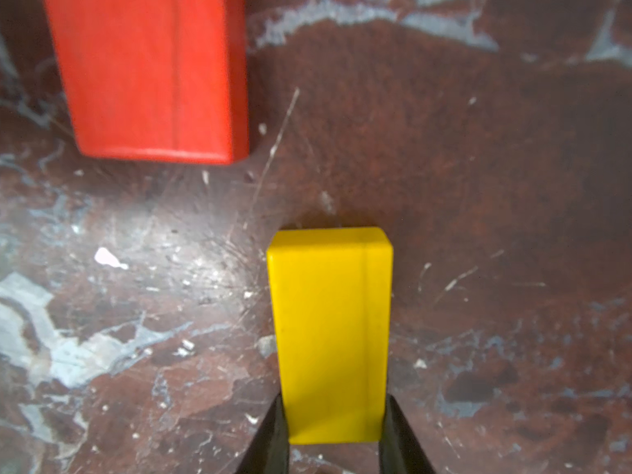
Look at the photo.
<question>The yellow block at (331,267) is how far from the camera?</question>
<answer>~6.5 cm</answer>
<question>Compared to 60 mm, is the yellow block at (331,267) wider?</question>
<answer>No</answer>
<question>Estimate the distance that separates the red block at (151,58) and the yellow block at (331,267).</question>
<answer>~5.0 cm</answer>
